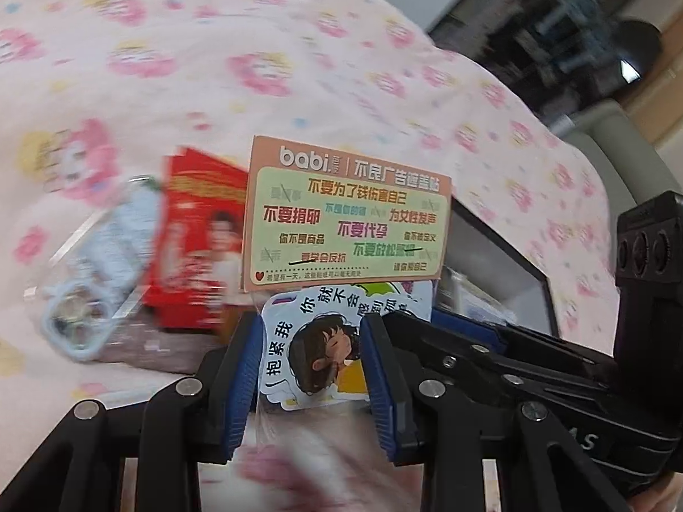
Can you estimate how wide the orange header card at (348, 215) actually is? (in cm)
Best guess: 5.0 centimetres.

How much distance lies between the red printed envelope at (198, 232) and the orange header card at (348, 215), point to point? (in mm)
It's about 159 millimetres.

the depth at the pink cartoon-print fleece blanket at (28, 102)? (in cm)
It's 21.6 centimetres away.

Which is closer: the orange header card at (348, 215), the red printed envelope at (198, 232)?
That's the orange header card.

